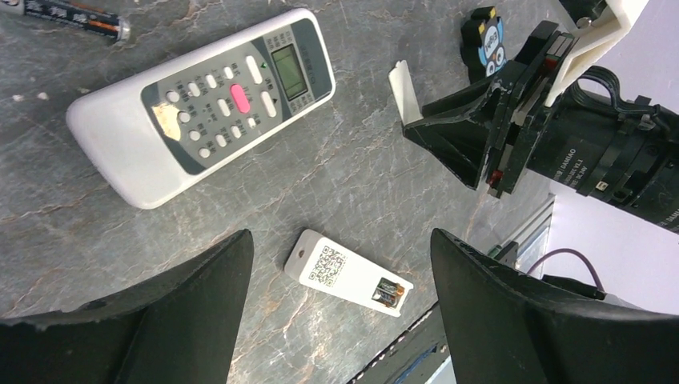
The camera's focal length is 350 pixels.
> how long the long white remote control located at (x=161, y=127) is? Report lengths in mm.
132
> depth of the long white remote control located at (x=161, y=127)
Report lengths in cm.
15.2
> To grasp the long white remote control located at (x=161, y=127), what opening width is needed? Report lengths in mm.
53
